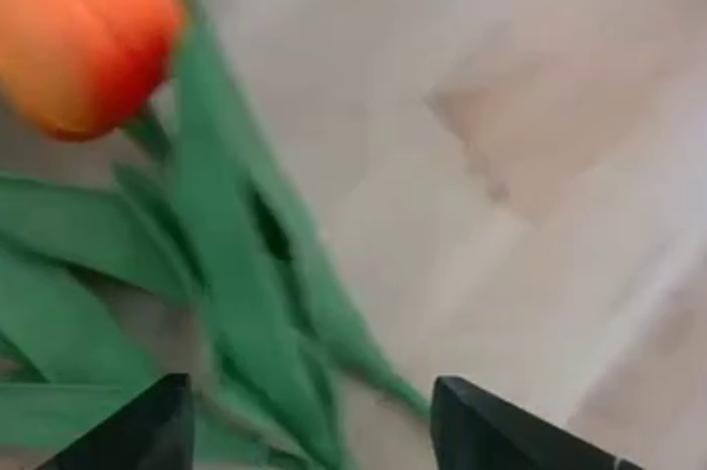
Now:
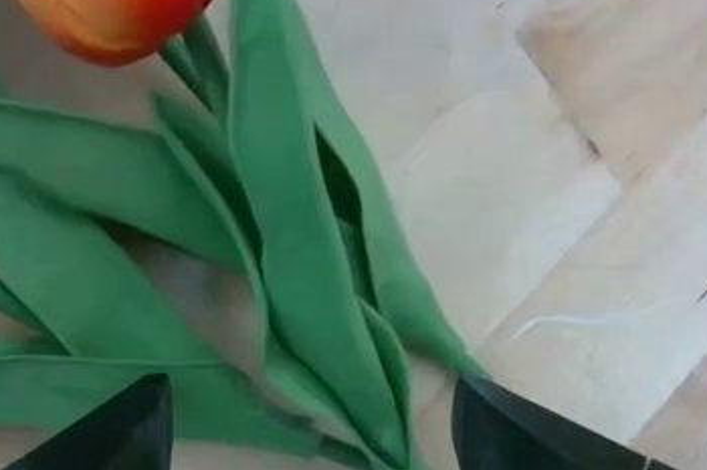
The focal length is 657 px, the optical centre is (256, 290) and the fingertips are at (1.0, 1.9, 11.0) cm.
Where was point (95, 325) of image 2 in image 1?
[69, 357]
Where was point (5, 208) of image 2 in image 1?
out of view
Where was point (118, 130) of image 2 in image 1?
[85, 194]
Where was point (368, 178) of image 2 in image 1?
[301, 226]
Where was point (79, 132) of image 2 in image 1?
[54, 196]
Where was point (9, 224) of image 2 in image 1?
out of view
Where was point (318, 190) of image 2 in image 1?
[251, 239]
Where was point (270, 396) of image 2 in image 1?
[224, 415]
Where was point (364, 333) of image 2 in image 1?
[297, 358]
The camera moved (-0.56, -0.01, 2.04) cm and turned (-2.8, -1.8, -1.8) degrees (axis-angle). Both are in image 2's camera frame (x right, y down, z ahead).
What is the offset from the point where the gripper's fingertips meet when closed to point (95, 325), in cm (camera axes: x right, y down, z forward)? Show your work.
Match in image 1: (69, 357)
Lens distortion: small
Without the rotation = (69, 357) rotated by (2.8, 1.8, 1.8) degrees = (90, 319)
Shift in y = 319 - 325 = -6 px, too small to triangulate
Estimated depth: about 10.9 cm
Right of the camera = (x - centre x) * depth / focal length = (95 - 256) * 10.9 / 657 = -2.7 cm
Down from the camera = (y - centre y) * depth / focal length = (325 - 290) * 10.9 / 657 = 0.6 cm
Offset = (right, down, depth) - fingertips = (-2.7, 0.6, 10.9) - (1.0, 1.9, 11.0) = (-3.7, -1.3, -0.1) cm
Between the fingers? maybe
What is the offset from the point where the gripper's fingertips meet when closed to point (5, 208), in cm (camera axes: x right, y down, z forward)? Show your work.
Match in image 1: out of view, so can't triangulate
Estimated depth: about 10.3 cm
Right of the camera = (x - centre x) * depth / focal length = (5 - 256) * 10.3 / 657 = -3.9 cm
Down from the camera = (y - centre y) * depth / focal length = (208 - 290) * 10.3 / 657 = -1.3 cm
Offset = (right, down, depth) - fingertips = (-3.9, -1.3, 10.3) - (1.0, 1.9, 11.0) = (-4.9, -3.2, -0.7) cm
Between the fingers? no
